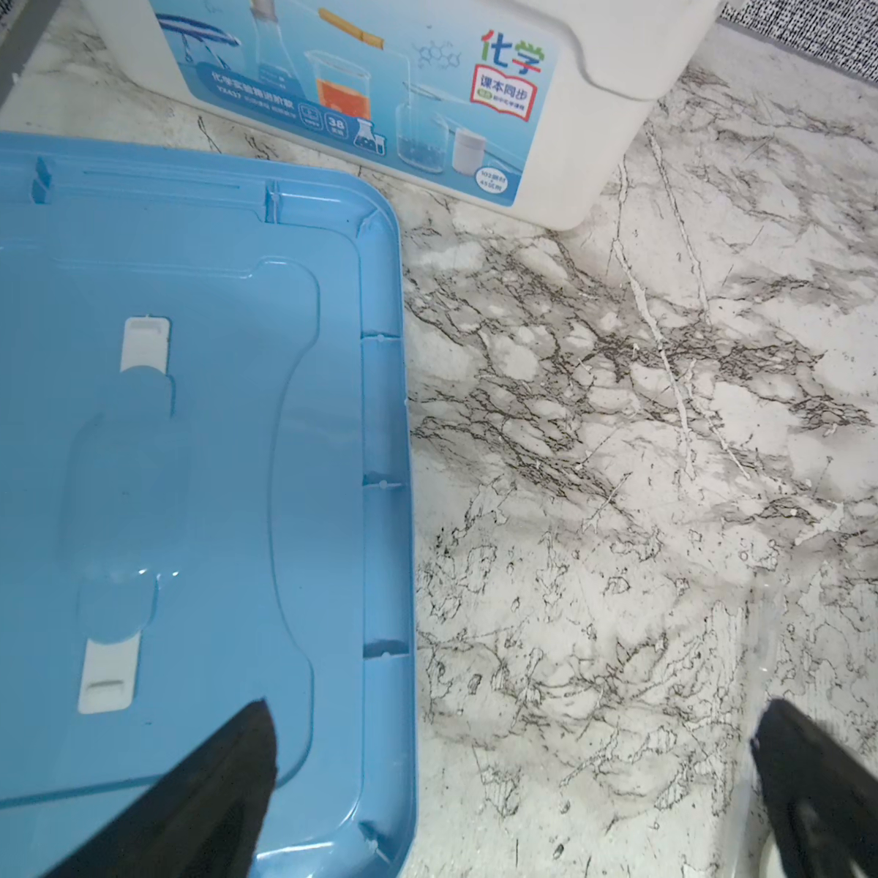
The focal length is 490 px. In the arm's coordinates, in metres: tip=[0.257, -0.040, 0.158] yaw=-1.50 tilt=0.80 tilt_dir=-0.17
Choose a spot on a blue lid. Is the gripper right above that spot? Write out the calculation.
Blue lid: pixel (99, 428)
Going straight down, the gripper lands at: (431, 663)
Offset right in the picture ≈ -0.155 m
Offset up in the picture ≈ 0.098 m
Picture right, in the arm's axes = (cos(yaw), sin(yaw)) = (cos(-1.50), sin(-1.50)) = (0.071, -0.997)
Picture up, in the arm's axes = (-sin(yaw), cos(yaw)) = (0.997, 0.071)
Move = offset right × picture right + offset up × picture up = -0.155 × (0.071, -0.997) + 0.098 × (0.997, 0.071) = (0.087, 0.161) m
Goal = tip + move = (0.257, -0.040) + (0.087, 0.161) = (0.344, 0.121) m
Length of the move = √(0.087² + 0.161²) = 0.183 m
Lined up (within 0.02 m)? 0.183 ≥ 0.02, so no
